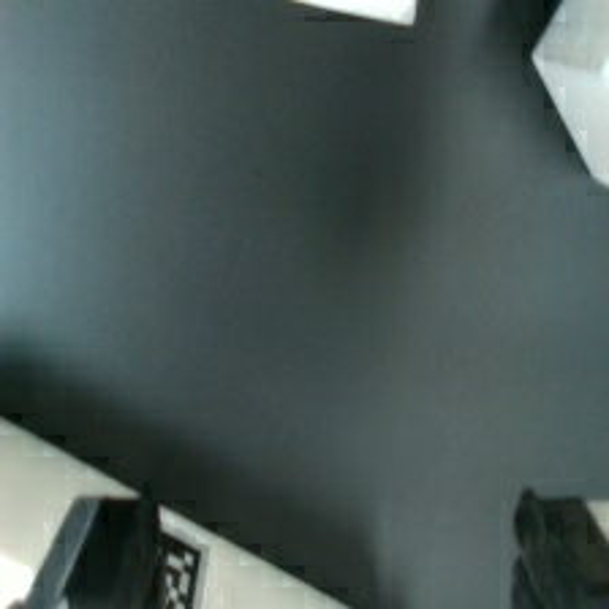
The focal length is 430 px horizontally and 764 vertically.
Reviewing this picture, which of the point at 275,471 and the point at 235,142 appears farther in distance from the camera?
the point at 275,471

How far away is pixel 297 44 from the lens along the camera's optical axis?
122 mm

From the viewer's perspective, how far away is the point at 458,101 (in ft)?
0.418

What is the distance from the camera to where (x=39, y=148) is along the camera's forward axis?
0.125 m

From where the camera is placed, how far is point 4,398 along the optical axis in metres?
0.140

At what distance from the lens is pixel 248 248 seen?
13.4 centimetres

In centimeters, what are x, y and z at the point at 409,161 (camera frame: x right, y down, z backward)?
(3.0, -2.4, -13.1)

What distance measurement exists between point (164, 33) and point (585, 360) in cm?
14.7

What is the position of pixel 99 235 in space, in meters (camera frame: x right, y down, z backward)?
(-0.063, -0.011, -0.131)

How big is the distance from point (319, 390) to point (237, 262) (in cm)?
3.7

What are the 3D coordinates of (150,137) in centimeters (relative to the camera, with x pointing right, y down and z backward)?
(-4.6, -2.7, -12.6)

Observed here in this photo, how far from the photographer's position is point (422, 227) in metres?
0.135

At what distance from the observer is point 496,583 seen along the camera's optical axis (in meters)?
0.165

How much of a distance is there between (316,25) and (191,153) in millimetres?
42

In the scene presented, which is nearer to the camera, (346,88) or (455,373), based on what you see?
(346,88)

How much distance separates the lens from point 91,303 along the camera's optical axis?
0.441 ft

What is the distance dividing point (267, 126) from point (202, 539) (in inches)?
3.29

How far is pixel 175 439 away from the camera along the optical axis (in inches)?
5.76

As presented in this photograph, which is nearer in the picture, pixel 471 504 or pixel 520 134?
pixel 520 134

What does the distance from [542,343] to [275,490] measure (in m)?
0.095

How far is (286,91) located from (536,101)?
0.074m
